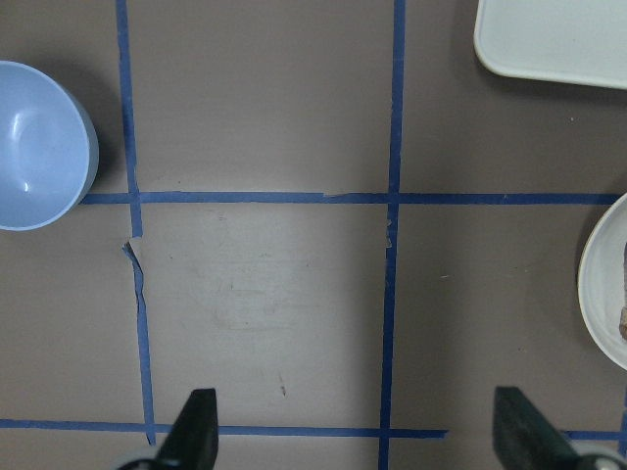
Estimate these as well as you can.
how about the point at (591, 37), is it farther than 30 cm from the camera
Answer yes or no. Yes.
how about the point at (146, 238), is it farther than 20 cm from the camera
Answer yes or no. Yes.
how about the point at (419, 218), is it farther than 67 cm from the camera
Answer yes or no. No.
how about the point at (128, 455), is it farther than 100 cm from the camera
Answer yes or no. No.
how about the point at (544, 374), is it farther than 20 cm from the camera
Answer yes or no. Yes.
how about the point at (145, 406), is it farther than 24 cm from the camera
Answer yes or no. Yes.
